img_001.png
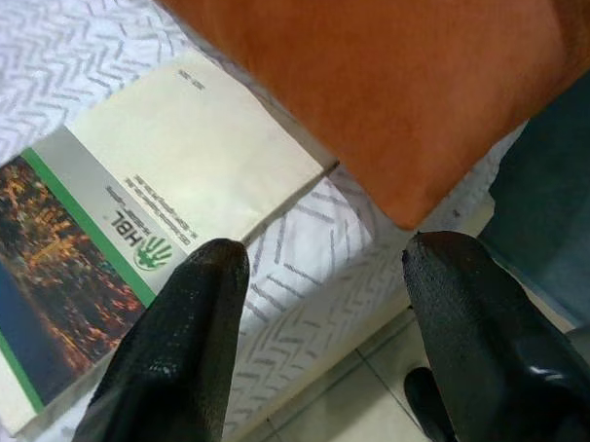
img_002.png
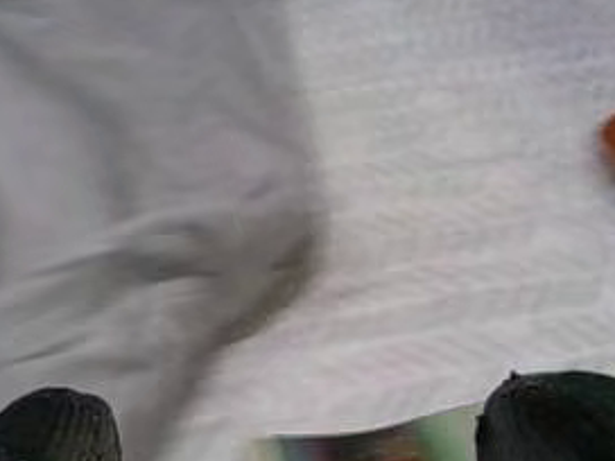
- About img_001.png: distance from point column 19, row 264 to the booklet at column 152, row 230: 0.09 metres.
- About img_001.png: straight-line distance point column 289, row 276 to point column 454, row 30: 0.19 metres.
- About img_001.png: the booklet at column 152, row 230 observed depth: 0.28 metres.
